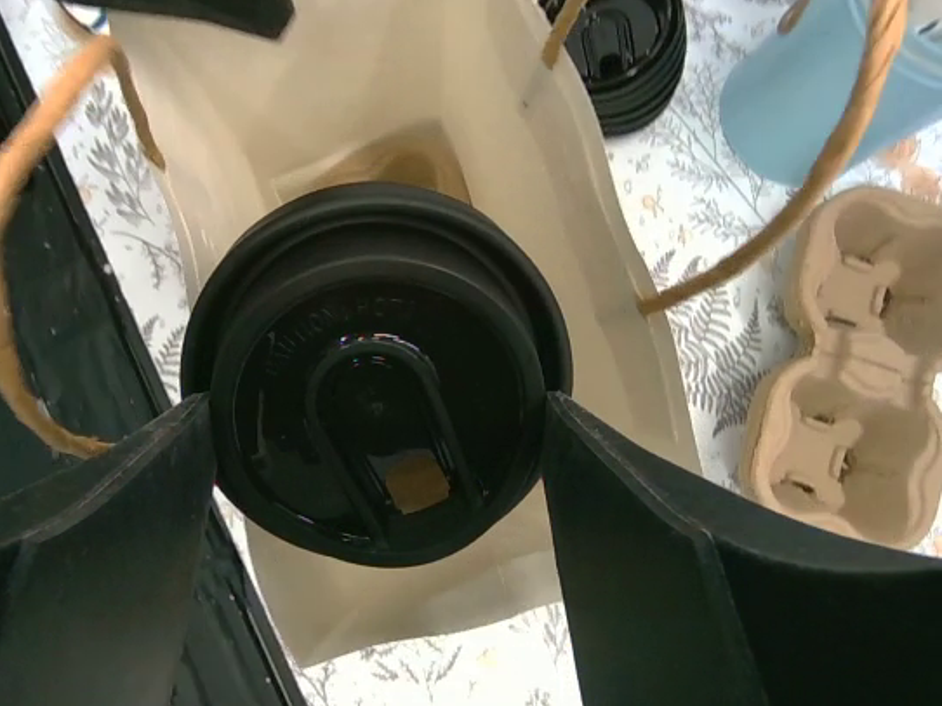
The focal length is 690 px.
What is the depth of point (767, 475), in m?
0.381
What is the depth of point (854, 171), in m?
0.467
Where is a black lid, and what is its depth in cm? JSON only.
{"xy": [376, 339], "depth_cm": 13.7}
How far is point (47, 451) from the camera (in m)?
0.444
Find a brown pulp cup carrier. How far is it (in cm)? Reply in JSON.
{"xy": [843, 439], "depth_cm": 42.1}
